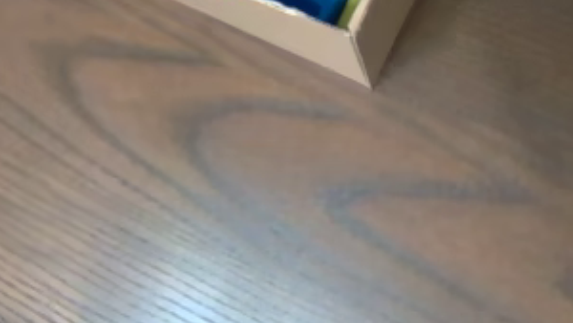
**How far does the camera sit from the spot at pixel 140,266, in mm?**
368

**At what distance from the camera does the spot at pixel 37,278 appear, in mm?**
381

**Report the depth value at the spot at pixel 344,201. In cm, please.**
34.7

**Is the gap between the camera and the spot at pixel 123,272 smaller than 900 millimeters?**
Yep

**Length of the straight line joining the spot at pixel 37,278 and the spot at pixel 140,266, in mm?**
66

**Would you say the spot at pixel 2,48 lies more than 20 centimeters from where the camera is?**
Yep

